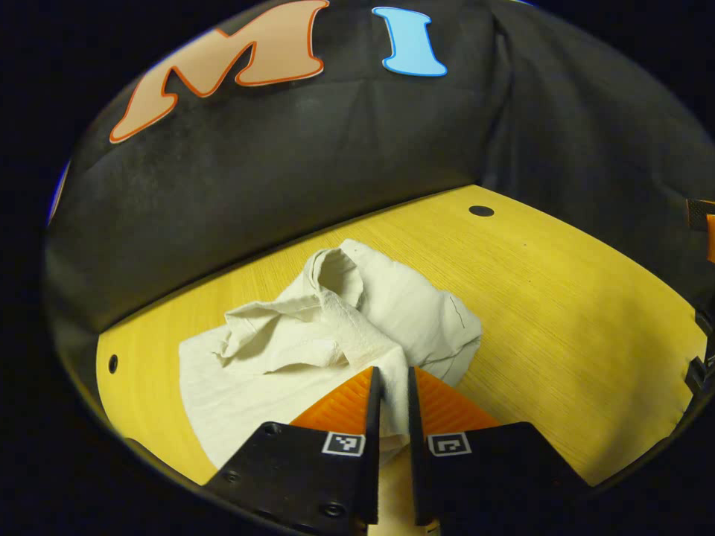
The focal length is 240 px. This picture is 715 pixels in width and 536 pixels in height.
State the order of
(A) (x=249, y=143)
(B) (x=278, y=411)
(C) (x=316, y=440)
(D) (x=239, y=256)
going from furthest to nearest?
(D) (x=239, y=256) > (A) (x=249, y=143) > (B) (x=278, y=411) > (C) (x=316, y=440)

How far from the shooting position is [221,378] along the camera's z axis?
17.8 centimetres

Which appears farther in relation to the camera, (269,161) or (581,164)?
(581,164)

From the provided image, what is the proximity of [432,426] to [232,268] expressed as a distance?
1.327ft

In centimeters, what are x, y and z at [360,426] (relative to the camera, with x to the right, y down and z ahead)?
(-0.2, 6.4, 6.8)

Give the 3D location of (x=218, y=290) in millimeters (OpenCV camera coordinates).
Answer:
(-224, 39, 334)

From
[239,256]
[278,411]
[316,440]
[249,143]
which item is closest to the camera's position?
[316,440]

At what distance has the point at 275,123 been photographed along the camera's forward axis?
0.250 m

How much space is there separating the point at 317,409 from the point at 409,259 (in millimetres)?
258

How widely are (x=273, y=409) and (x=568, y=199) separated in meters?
0.782

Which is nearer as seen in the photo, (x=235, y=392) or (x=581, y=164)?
(x=235, y=392)

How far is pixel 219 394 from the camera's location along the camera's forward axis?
161 mm

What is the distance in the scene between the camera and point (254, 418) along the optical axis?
5.48 inches

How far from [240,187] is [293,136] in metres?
0.107

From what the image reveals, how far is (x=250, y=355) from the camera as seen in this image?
19.1 cm

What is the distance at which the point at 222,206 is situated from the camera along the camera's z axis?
0.957ft

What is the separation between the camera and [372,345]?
137 millimetres

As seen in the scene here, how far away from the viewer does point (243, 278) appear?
1.141 ft

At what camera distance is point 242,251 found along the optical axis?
0.354 metres

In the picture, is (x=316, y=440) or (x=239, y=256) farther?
(x=239, y=256)

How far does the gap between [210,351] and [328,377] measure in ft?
0.480

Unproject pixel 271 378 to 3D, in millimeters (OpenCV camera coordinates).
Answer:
(-77, 104, 173)

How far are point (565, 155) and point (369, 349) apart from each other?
0.692 meters
